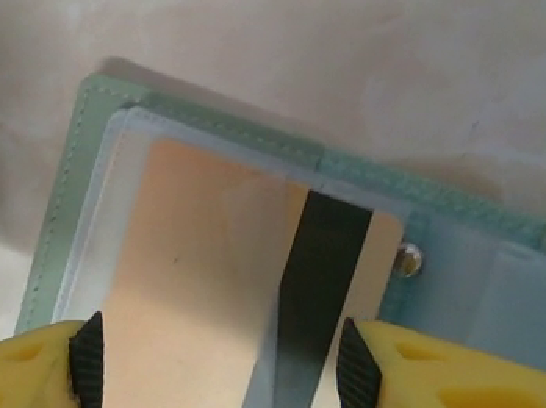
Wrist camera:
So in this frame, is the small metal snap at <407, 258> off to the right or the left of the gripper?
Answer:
right
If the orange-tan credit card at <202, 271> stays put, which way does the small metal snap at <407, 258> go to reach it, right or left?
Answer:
left
